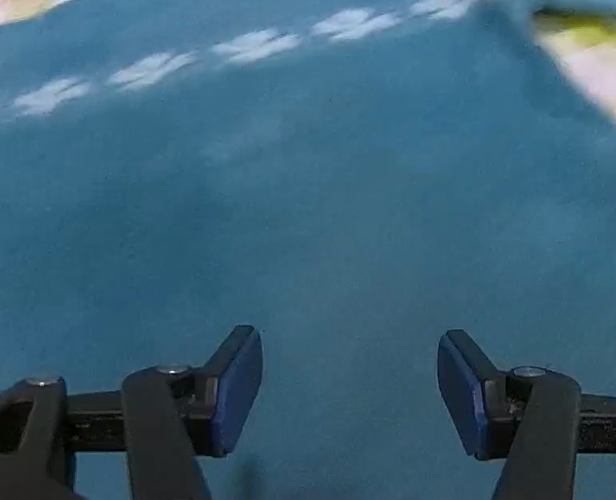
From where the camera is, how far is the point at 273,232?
283mm

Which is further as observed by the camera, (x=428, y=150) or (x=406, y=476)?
(x=428, y=150)

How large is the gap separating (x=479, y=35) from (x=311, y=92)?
127 mm

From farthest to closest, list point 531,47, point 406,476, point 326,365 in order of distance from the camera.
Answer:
point 531,47 > point 326,365 > point 406,476

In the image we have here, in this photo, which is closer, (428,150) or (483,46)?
(428,150)

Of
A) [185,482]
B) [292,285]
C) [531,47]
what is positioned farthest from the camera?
[531,47]

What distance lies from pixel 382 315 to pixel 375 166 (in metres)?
0.091

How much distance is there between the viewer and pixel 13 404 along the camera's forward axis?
0.088m

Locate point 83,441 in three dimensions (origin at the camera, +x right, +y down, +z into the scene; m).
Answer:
(-0.040, 0.034, 0.097)

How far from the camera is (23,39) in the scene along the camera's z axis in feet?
1.388

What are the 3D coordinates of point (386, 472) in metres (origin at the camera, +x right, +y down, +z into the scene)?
(0.028, 0.082, 0.205)

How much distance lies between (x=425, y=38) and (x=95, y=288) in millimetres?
266

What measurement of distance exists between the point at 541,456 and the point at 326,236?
210 millimetres

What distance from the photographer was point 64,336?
0.253m

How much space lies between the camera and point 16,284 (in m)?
0.271

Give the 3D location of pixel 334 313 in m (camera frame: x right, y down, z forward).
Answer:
(0.011, 0.027, 0.252)

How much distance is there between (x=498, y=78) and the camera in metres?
0.347

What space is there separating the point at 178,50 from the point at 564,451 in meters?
0.385

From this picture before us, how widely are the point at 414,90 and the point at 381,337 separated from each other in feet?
0.557

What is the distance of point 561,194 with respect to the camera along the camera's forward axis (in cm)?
28.3

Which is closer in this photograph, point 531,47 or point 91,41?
point 531,47

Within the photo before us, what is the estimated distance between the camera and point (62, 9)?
450 mm

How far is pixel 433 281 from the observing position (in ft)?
0.845
